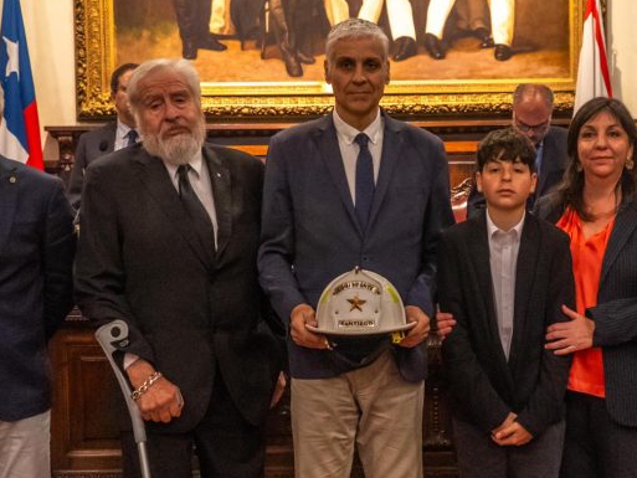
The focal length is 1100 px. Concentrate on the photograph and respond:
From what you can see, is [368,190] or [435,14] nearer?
[368,190]

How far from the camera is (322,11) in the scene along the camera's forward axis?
688cm

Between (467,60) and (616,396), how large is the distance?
412cm

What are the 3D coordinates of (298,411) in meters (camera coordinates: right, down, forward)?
(-0.06, 0.49, 3.12)

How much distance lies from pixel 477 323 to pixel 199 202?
88cm

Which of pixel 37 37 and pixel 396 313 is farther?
pixel 37 37

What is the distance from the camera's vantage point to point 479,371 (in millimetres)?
3051

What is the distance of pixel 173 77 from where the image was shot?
3.22 metres

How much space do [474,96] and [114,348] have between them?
167 inches

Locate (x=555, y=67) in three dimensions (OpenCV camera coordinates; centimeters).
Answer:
(149, -108, 684)

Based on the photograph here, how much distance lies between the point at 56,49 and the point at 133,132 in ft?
7.79

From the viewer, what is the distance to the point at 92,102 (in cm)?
698

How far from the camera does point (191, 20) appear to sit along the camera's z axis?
6.94 metres

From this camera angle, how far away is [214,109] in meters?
6.89

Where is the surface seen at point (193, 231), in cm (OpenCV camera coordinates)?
(-36, -2, 321)

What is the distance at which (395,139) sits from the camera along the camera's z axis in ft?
10.4

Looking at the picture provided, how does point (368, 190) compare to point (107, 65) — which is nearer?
point (368, 190)

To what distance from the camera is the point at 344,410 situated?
3.11m

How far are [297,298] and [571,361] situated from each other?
828mm

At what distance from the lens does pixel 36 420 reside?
3.19 meters

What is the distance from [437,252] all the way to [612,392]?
0.65 metres
